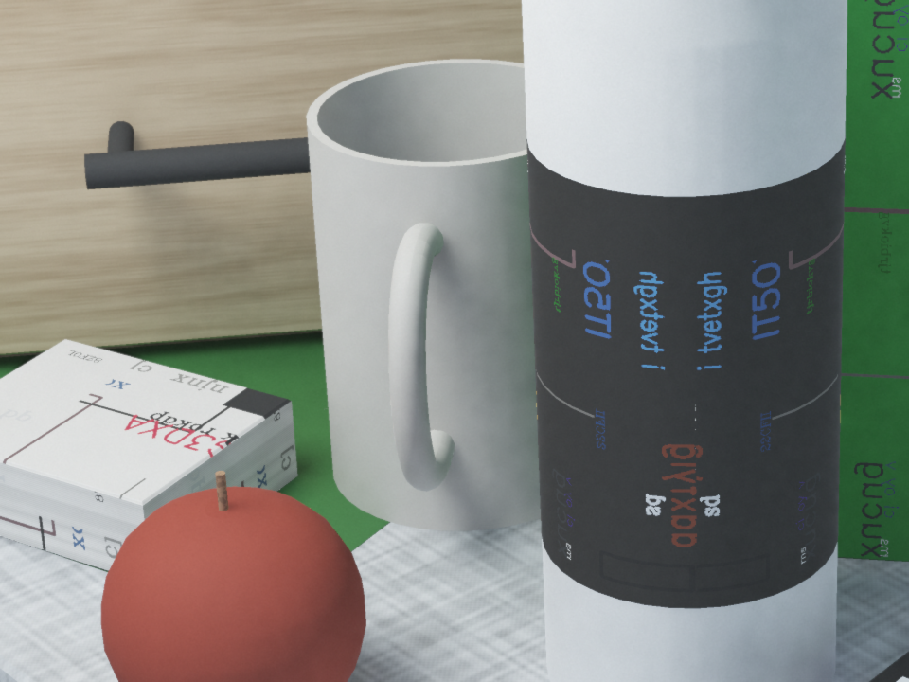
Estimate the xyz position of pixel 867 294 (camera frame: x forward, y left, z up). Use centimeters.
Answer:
(73.1, -11.0, 1.2)

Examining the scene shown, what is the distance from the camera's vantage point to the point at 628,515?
2.189 ft

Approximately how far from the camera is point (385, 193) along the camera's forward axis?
74.9cm

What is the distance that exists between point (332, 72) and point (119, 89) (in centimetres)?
6.7

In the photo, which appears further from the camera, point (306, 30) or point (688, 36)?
point (306, 30)

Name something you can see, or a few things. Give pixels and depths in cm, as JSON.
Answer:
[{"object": "mug", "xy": [432, 292], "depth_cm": 75.8}]

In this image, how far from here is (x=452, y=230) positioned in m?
0.749

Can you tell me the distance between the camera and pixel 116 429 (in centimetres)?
79.9

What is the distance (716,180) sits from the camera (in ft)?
2.047

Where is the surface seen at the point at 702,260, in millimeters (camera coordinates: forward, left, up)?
(632, -57, 19)

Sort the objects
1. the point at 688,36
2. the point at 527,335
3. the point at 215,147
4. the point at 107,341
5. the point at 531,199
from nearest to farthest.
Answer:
the point at 688,36 < the point at 531,199 < the point at 527,335 < the point at 215,147 < the point at 107,341

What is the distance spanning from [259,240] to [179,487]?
0.133 metres

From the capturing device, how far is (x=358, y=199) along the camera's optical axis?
755 millimetres

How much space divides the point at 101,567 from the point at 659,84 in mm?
252

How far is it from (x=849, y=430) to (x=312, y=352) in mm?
216

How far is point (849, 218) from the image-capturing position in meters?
0.722

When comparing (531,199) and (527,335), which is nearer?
(531,199)

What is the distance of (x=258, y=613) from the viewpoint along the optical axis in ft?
2.187
